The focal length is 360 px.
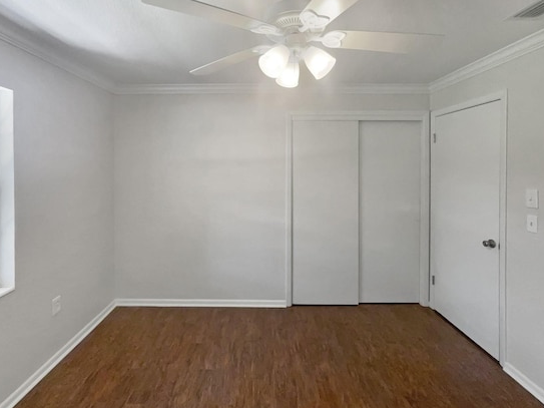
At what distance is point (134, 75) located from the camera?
324 centimetres

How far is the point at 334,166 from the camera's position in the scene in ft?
12.2

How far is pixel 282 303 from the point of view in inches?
147

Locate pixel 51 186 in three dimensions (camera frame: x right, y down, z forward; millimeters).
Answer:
(-1597, -123, 2581)

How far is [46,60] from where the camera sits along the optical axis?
2.51 meters

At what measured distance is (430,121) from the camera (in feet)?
12.1

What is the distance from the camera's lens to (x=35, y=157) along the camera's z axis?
239 cm

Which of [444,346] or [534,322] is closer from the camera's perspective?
[534,322]

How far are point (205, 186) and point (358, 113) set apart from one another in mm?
1728

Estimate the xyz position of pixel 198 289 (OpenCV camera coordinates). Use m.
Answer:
(-0.77, 0.90, 3.75)

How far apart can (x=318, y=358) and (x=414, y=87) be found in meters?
2.73

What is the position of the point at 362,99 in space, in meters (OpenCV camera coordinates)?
(0.92, -1.06, 3.70)

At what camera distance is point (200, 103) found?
12.0 feet

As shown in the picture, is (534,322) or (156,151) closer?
(534,322)

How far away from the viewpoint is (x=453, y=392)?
2304mm

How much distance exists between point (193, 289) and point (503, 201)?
2881 mm

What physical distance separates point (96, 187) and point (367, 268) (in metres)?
2.79

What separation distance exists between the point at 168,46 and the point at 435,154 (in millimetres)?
2655

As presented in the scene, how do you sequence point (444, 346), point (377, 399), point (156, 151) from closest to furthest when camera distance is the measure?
1. point (377, 399)
2. point (444, 346)
3. point (156, 151)

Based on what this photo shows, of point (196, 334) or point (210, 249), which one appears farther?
point (210, 249)

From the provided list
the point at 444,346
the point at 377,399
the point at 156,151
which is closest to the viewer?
the point at 377,399

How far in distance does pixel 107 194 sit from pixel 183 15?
2135mm

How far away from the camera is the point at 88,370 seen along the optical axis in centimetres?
252
